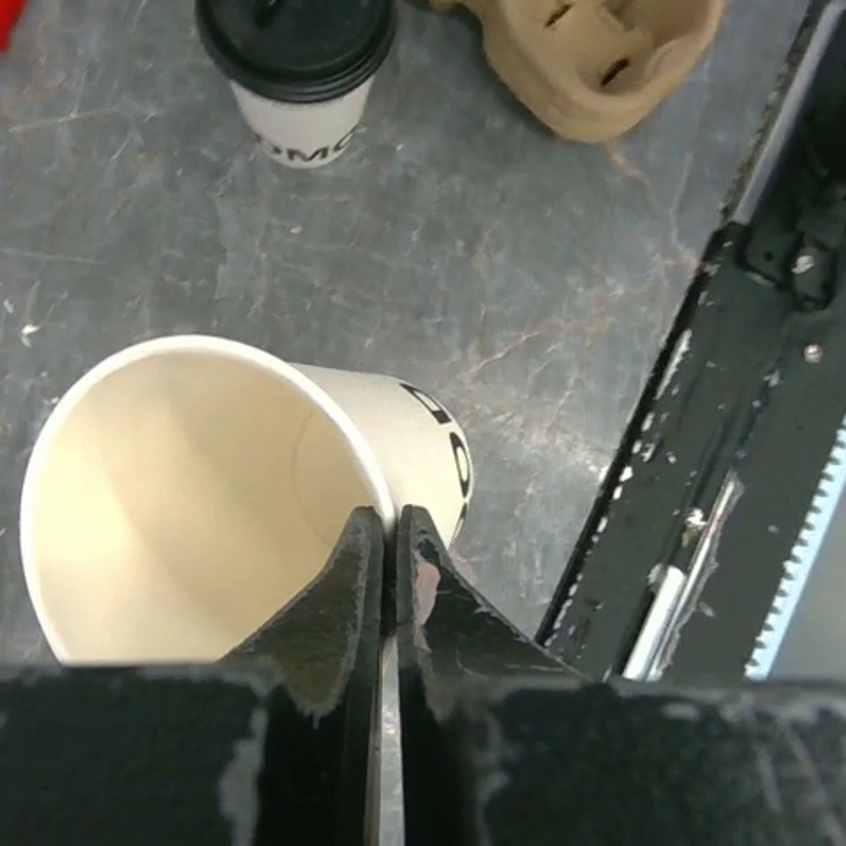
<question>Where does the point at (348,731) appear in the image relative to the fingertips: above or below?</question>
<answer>The point at (348,731) appears below the fingertips in the image.</answer>
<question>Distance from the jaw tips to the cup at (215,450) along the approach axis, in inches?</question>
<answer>Roughly 1.6 in.</answer>
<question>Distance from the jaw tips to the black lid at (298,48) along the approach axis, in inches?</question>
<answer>Roughly 10.1 in.</answer>
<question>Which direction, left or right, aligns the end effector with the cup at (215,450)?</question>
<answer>Pretty sure it's left.</answer>
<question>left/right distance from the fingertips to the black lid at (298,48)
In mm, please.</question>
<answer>About 41 mm left.</answer>
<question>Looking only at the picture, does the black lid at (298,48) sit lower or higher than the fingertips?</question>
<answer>In the picture, the black lid at (298,48) appears higher than the fingertips.</answer>
